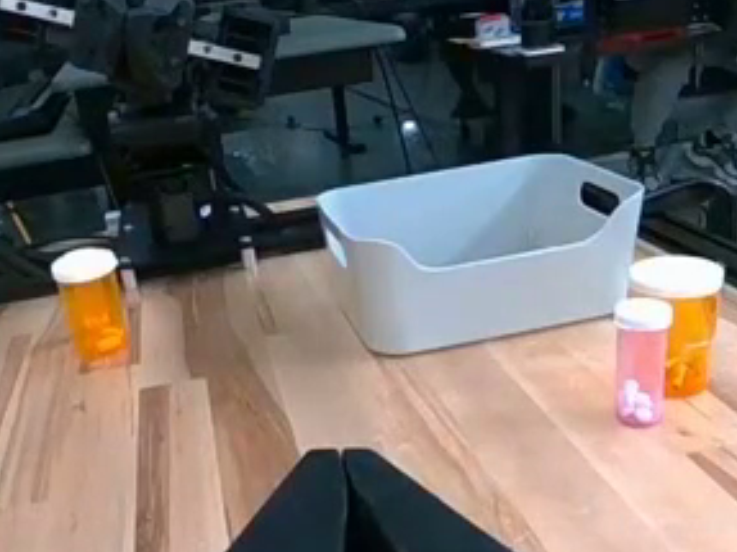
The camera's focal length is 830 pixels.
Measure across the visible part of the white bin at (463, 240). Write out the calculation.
Real size ≈ 20.5 cm
Edges: (336, 277), (637, 224)
Apparent size = √((637 − 336)² + (277 − 224)²) = 306 px
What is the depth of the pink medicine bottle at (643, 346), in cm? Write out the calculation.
Real size ≈ 6.5 cm
Edges: (643, 299), (643, 424)
Apparent size = 424 − 299 = 125 px
Depth = focal length × real size ÷ apparent size = 830 × 6.5 ÷ 125 = 43.2 cm
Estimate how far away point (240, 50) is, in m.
0.57
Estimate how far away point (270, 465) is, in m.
0.44
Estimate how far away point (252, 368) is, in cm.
54.8
